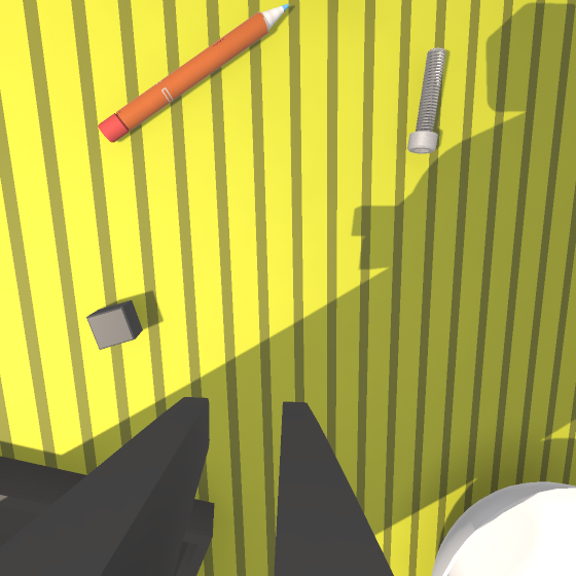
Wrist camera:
Query: Range to the bolt near [428, 104] in centimeters?
Result: Depth: 19.2 centimetres.
Query: Please report the distance between the lens and the pen near [189, 74]. I need it in centimeters.
Result: It's 17.2 centimetres away.
Query: Seen from the camera, which is farther off, the bowl near [514, 534] or the cube near [114, 324]?
Result: The bowl is more distant.
